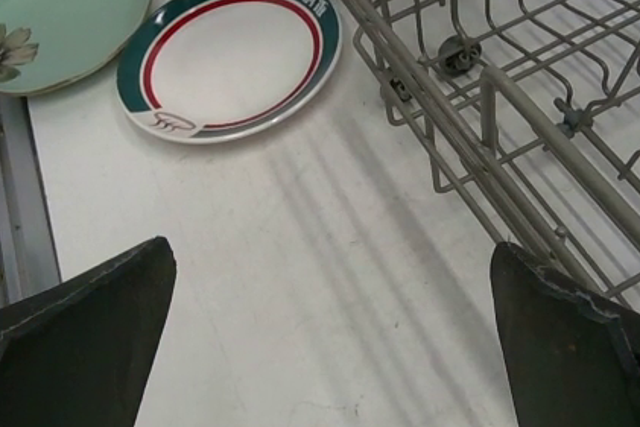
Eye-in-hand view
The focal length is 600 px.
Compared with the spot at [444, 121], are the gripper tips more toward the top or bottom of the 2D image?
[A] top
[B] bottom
B
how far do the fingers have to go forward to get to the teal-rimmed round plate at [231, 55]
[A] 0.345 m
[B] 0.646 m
A
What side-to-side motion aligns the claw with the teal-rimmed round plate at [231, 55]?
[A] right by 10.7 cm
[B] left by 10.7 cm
B
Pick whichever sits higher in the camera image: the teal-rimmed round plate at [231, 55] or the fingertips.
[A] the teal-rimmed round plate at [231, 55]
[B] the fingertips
A
